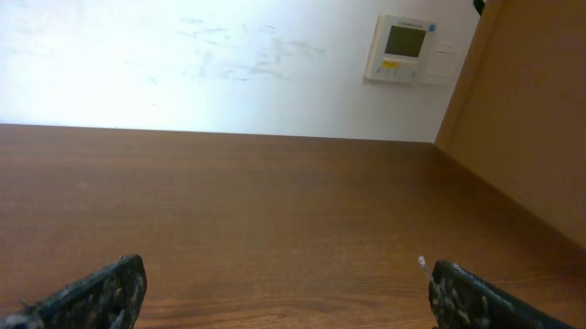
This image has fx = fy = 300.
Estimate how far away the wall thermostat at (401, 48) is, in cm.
59.5
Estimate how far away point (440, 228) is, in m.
0.438
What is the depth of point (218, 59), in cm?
54.7
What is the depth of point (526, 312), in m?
0.061
